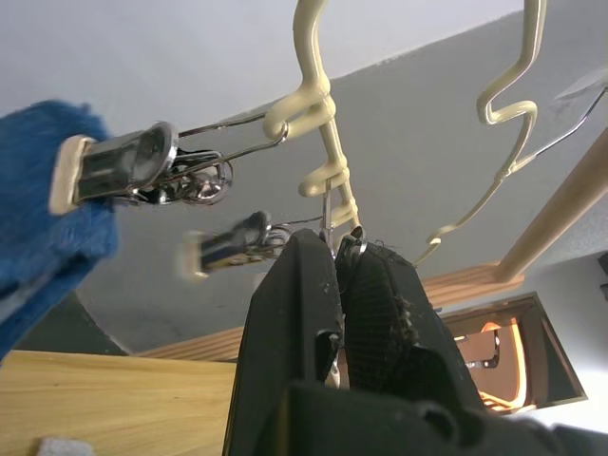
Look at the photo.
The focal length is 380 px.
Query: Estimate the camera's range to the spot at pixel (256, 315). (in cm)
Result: around 7.0 cm
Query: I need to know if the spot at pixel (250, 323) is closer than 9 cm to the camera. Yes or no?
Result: yes
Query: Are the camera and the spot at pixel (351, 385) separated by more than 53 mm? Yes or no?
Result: yes
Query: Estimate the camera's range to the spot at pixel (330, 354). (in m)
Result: around 0.063 m
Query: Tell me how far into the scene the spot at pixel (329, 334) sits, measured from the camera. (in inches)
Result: around 2.5 in
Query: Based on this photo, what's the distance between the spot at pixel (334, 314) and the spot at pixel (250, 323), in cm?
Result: around 1.7 cm
